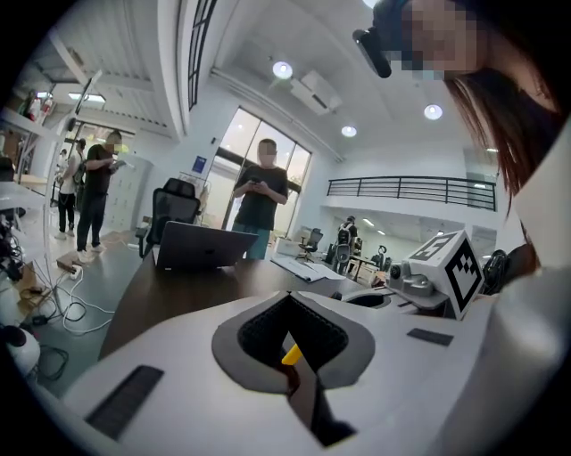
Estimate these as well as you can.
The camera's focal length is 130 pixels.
**Question:** how far away is the surface at (x=230, y=211) from the surface at (x=198, y=255)
[m] Leave out the unit.
**Answer:** 4.14

**Question:** Is it more than 0.2 m from the camera to the surface at (x=199, y=226)?
**Answer:** yes

**Question:** dist the surface at (x=199, y=226) to the surface at (x=393, y=178)? [m] Leave out the unit.
**Answer:** 5.53

**Question:** please estimate depth for the surface at (x=198, y=255)
[m] Leave out the unit.
**Answer:** 0.38

**Question:** Tell me the distance from the viewpoint to the surface at (x=393, y=178). [m] Leave out the unit.
**Answer:** 3.83

**Question:** What's the distance to the surface at (x=376, y=171) from the camera position? [m] Leave out the unit.
**Answer:** 4.37

**Question:** Between the surface at (x=252, y=221) and the surface at (x=303, y=120), how far is it? [m] Leave out the unit.
**Answer:** 5.26

**Question:** i need the depth for the surface at (x=252, y=221)
[m] Leave out the unit.
**Answer:** 1.18

